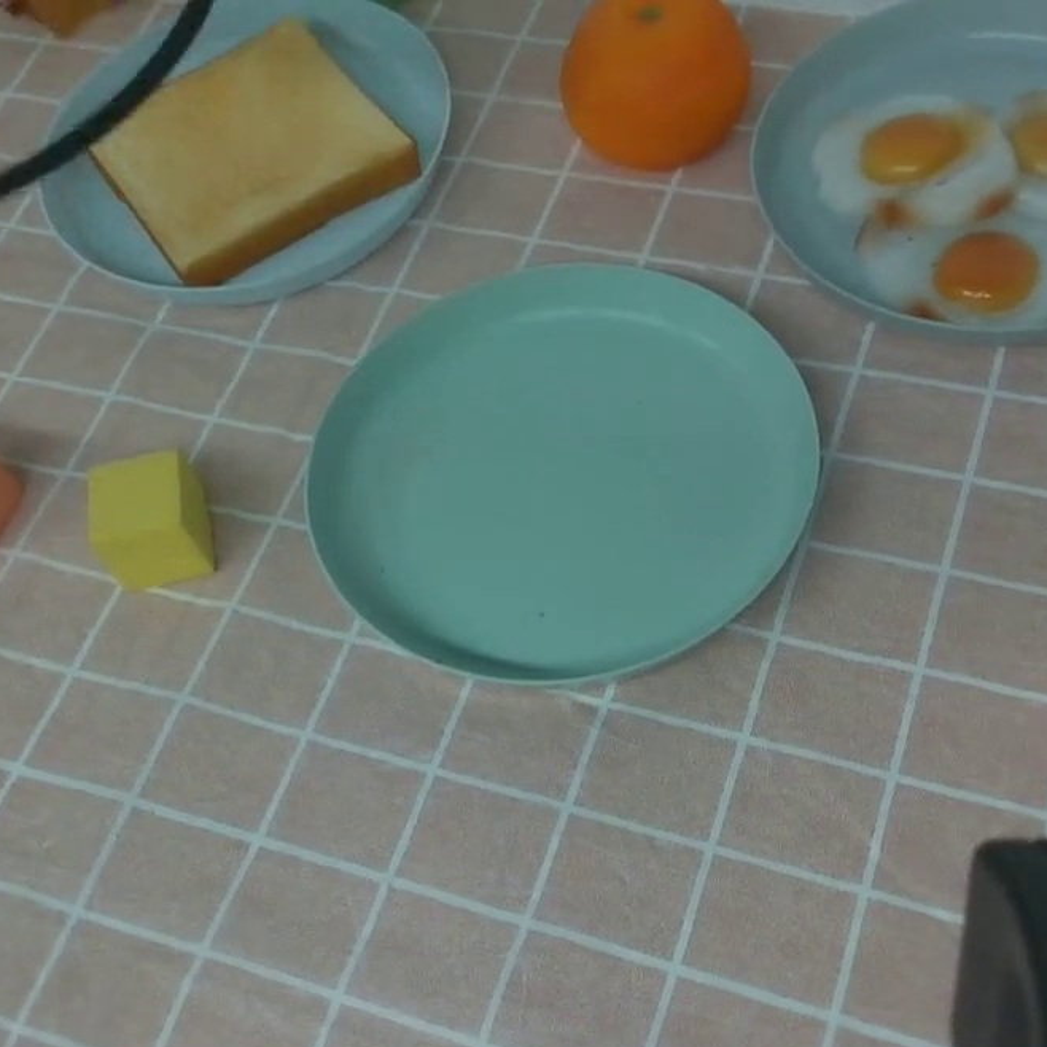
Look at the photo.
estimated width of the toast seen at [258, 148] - 10.8 centimetres
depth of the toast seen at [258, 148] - 60.4 centimetres
